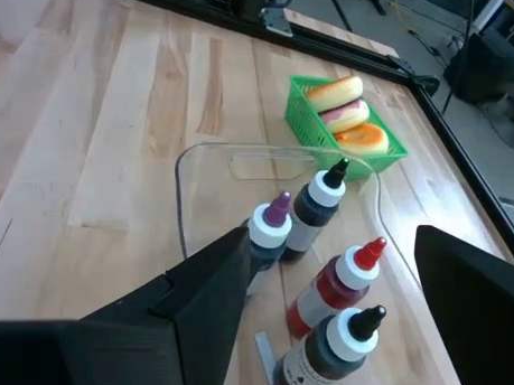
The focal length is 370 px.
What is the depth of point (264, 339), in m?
0.288
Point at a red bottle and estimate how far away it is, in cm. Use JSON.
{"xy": [337, 288], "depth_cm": 24.9}
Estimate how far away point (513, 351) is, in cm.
6.5
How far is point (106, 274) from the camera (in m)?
0.272
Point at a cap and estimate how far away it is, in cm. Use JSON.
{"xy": [367, 255], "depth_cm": 24.0}
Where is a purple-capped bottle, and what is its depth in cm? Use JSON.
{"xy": [270, 221], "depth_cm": 23.4}
